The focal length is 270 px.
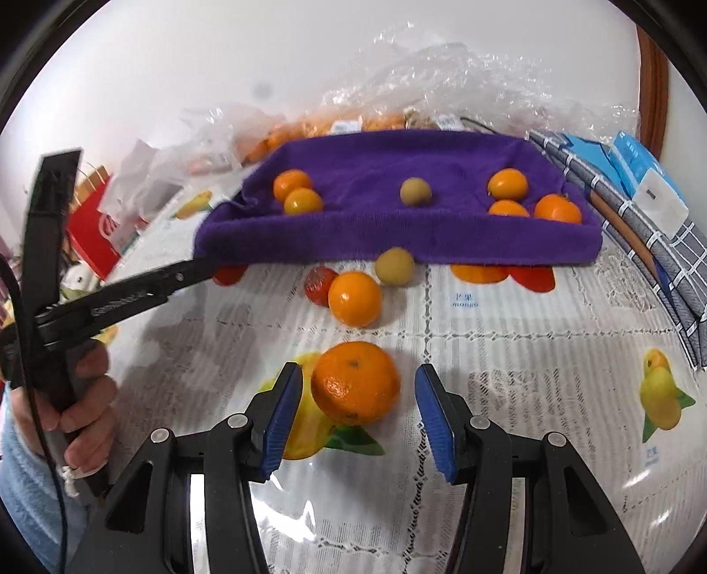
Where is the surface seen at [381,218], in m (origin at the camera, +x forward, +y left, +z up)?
(0.172, -0.015, 0.054)

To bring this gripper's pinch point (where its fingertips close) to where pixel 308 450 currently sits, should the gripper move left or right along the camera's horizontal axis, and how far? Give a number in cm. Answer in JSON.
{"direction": "left", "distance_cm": 2.6}

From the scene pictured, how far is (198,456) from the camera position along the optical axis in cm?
5.9

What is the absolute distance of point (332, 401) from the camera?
98 millimetres

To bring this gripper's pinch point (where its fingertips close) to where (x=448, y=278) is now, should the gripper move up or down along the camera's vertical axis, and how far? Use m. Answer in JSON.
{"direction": "up", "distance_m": 0.051}

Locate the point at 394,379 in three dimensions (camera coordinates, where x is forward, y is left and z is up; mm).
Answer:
(103, -14, -31)

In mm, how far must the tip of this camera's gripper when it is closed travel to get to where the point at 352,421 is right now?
32

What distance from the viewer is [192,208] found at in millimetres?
323

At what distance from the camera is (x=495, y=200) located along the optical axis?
216mm

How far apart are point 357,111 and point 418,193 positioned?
0.887ft

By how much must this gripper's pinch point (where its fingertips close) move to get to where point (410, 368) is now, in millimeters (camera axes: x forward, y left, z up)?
(12, -27, 0)

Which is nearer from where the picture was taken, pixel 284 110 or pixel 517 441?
pixel 517 441

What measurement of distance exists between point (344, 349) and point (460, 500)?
0.089 m

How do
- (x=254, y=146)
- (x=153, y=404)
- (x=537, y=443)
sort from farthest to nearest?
(x=254, y=146) > (x=153, y=404) > (x=537, y=443)

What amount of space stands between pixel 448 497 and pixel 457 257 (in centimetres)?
14.8

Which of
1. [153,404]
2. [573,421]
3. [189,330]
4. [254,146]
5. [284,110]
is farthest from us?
[284,110]

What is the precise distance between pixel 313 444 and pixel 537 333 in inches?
5.61

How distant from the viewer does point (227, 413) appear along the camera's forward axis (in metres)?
0.135

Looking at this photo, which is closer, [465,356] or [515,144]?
[465,356]

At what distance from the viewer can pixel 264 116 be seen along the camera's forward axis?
0.354m

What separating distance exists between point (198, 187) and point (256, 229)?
297 mm

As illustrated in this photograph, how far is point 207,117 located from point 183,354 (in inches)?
12.32

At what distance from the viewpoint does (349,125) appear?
357 millimetres

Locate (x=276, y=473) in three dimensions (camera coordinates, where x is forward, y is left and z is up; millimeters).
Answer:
(111, 41, -86)

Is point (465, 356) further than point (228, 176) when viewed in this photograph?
No

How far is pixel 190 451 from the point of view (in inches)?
2.37

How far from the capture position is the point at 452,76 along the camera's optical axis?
311 millimetres
